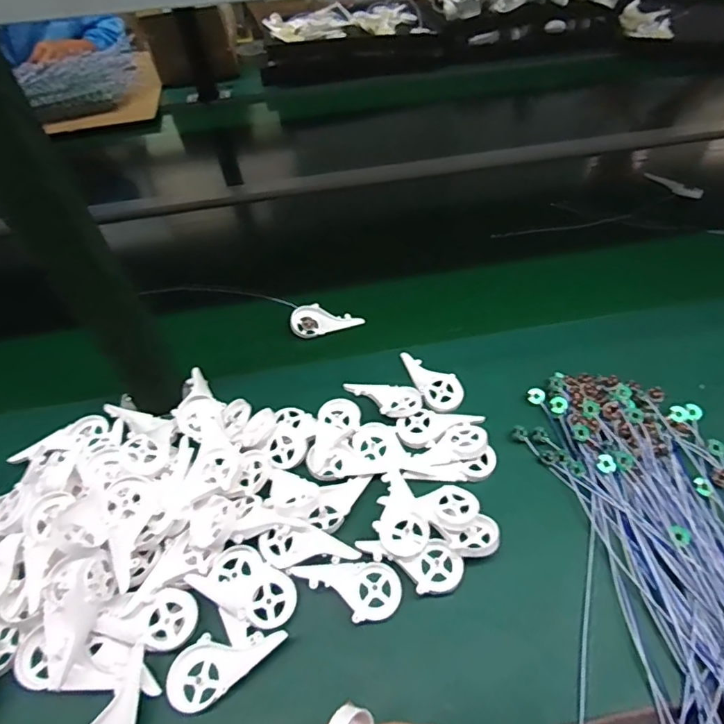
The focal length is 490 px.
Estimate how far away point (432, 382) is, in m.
0.582
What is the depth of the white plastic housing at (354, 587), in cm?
43.2
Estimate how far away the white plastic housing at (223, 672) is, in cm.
40.2
